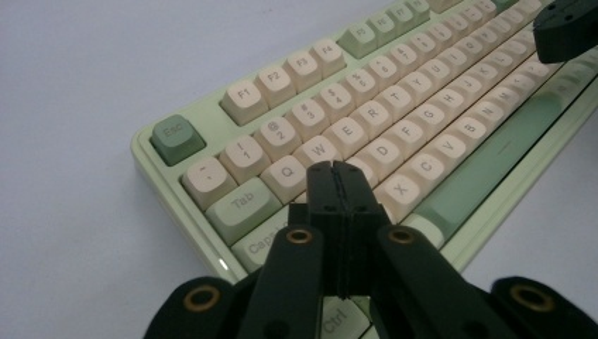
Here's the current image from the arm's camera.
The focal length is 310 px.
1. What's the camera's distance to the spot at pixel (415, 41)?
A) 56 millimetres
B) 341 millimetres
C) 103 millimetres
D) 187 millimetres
D)
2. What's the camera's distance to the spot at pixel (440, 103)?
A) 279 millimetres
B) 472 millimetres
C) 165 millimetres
C)
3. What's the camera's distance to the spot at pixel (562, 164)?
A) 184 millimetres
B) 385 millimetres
A)
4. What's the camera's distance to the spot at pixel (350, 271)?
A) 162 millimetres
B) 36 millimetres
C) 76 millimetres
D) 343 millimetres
C)
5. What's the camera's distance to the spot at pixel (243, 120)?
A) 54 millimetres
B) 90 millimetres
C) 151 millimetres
C)
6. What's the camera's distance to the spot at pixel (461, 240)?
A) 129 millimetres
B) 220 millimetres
A)
